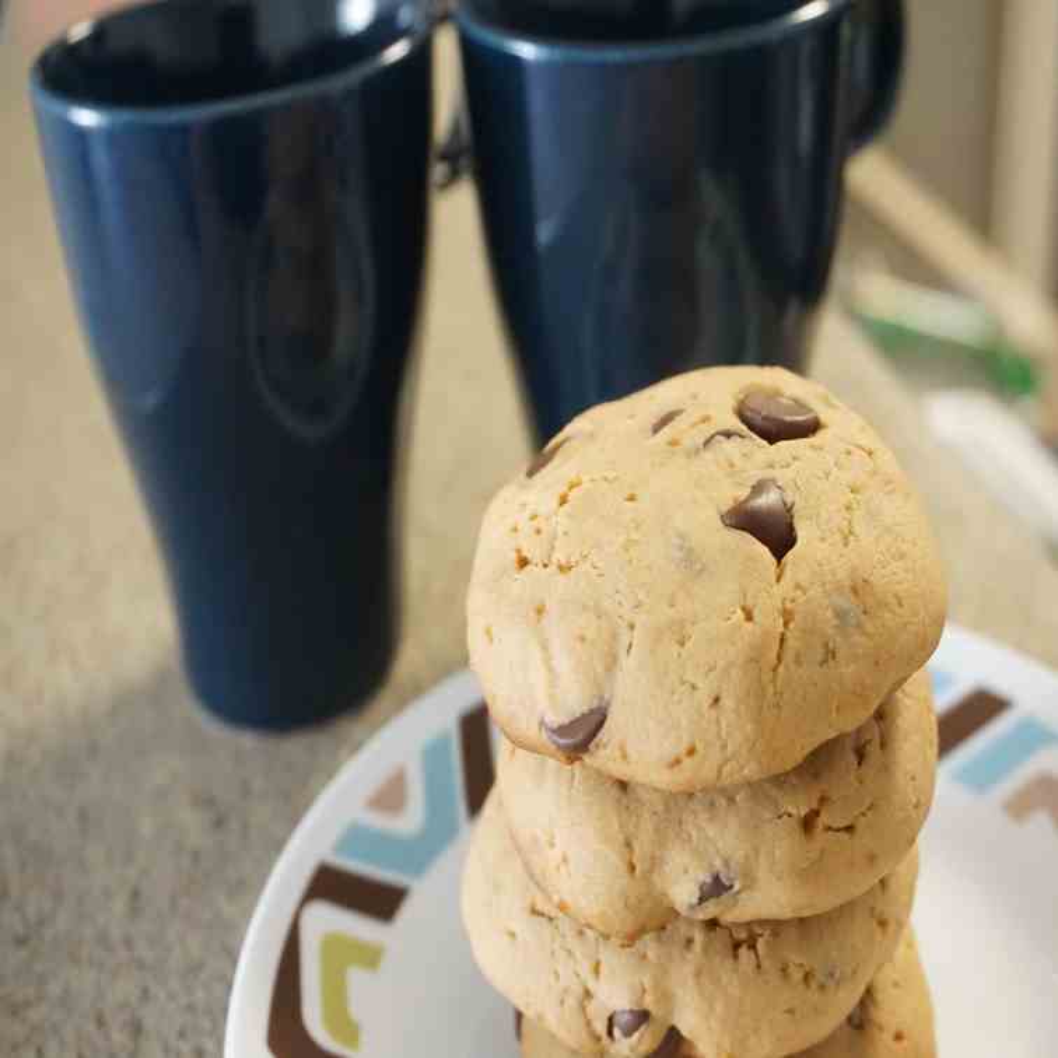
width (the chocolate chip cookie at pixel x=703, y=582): 5.8 cm
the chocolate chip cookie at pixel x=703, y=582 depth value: 25.8 cm
